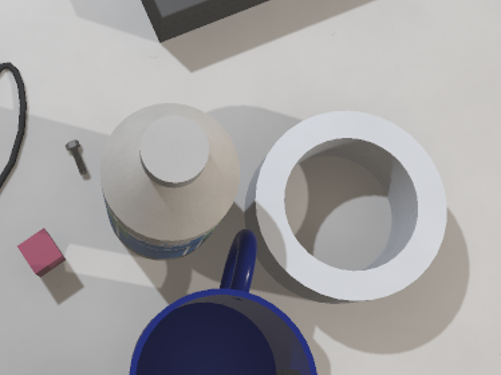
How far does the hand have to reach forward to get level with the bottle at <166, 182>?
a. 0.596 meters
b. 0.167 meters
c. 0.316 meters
b
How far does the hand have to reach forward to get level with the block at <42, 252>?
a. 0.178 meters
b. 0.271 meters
b
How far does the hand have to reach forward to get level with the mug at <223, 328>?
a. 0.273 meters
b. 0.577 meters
a
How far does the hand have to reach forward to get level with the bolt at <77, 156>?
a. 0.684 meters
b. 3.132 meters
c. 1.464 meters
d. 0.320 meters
d
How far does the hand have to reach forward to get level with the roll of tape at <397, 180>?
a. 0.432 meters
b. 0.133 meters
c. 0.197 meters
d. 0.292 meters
d
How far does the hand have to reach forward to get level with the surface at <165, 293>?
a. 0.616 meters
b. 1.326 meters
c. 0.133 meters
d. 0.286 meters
d
